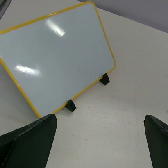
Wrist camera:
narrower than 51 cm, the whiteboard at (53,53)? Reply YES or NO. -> YES
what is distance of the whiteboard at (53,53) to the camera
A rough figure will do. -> 15 in
